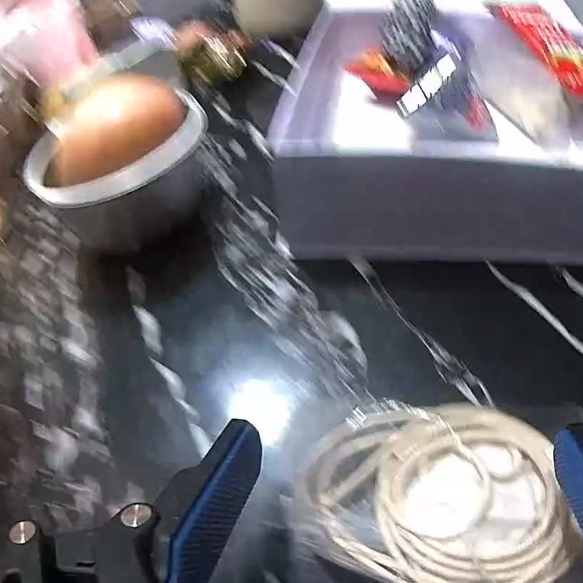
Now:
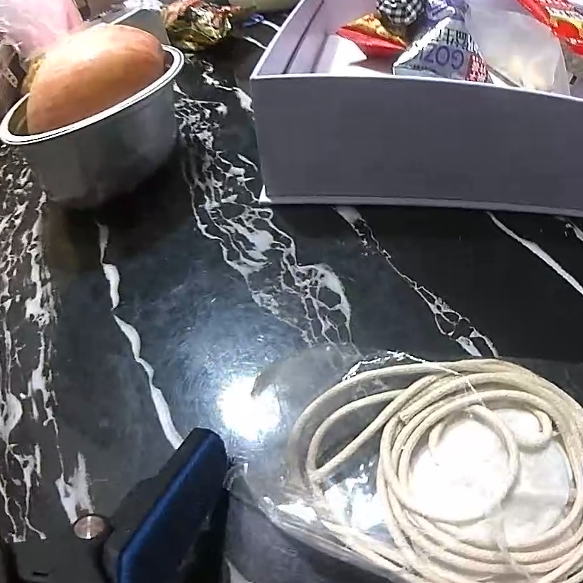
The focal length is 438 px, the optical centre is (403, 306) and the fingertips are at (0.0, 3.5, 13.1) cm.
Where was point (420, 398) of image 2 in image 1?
[410, 438]
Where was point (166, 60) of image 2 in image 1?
[187, 113]
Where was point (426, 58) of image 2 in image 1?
[431, 102]
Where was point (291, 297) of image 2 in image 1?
[312, 346]
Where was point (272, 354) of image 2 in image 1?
[299, 397]
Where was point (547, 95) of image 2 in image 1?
[543, 163]
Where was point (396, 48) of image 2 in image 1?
[403, 88]
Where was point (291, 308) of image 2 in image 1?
[313, 356]
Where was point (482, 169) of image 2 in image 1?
[482, 226]
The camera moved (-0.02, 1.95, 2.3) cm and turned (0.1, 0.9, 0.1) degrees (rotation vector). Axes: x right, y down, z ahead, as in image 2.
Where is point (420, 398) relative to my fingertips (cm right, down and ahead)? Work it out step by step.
Same point in image 1: (410, 438)
Lens distortion: too large to triangulate
Depth ≈ 12.4 cm
Right of the camera = (x - centre x) × depth / focal length = (420 - 403) × 12.4 / 438 = 0.5 cm
Down from the camera = (y - centre y) × depth / focal length = (398 - 306) × 12.4 / 438 = 2.6 cm
Offset = (right, down, depth) - fingertips = (0.5, 2.6, 12.4) - (0.0, 3.5, 13.1) = (0.5, -0.9, -0.7) cm
Is that point where the fingertips would close? yes
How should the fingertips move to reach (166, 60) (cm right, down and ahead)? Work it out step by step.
Same point in image 1: (187, 113)
Lens distortion: too large to triangulate
Depth ≈ 16.3 cm
Right of the camera ≈ -11.4 cm
Down from the camera ≈ -11.8 cm
Offset = (right, down, depth) - fingertips = (-11.4, -11.8, 16.3) - (0.0, 3.5, 13.1) = (-11.4, -15.3, 3.2) cm
Is that point where the fingertips would close? no
